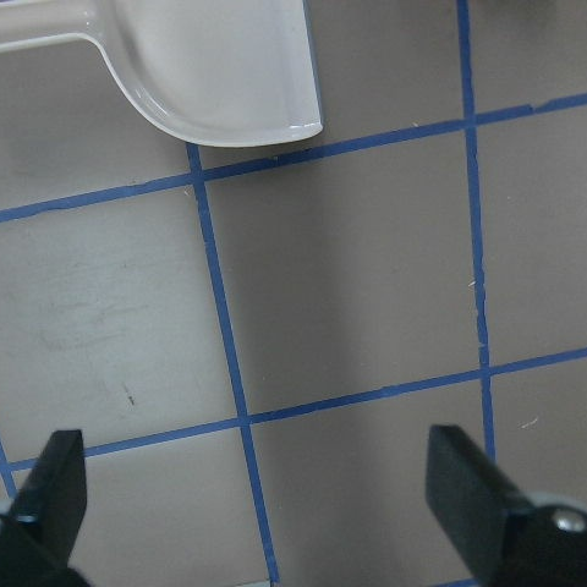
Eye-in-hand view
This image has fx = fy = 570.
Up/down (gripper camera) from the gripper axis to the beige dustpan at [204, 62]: up
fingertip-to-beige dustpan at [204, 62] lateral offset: 2.7 cm to the left
